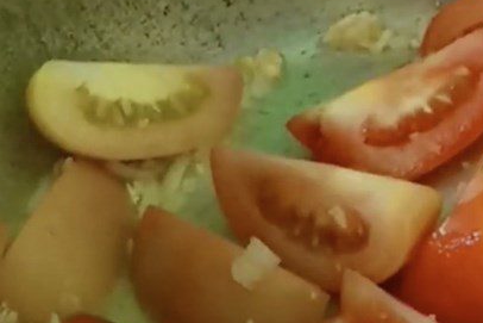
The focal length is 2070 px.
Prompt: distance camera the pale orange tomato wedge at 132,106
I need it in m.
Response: Approx. 0.524 m

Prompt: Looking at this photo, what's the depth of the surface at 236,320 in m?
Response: Approx. 0.486 m

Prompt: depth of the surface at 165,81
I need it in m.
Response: Approx. 0.533 m

